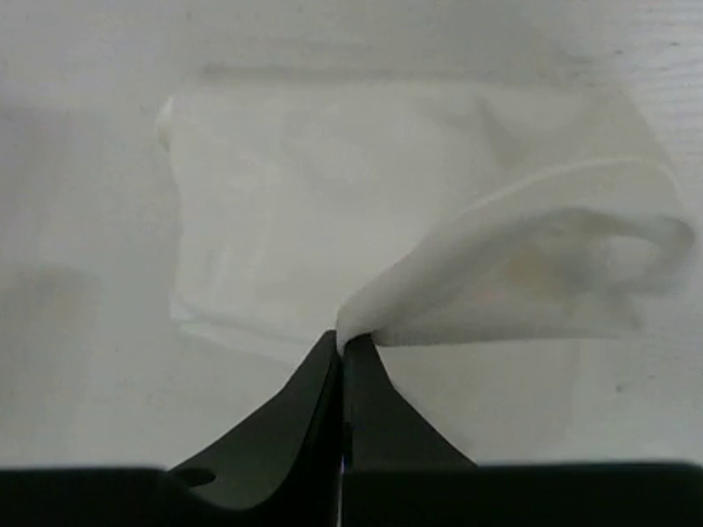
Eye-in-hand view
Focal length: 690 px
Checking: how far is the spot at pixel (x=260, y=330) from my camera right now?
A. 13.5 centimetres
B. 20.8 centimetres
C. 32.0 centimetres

C.

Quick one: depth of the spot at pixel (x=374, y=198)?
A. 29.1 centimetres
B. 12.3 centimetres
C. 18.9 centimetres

A.

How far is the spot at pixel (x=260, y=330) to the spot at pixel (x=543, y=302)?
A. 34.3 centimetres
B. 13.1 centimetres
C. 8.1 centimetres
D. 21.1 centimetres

B.

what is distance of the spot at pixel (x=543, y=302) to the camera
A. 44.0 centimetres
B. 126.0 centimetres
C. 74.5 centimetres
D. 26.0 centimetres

D.

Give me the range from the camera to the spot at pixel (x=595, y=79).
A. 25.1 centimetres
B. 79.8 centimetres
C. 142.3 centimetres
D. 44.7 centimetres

A.

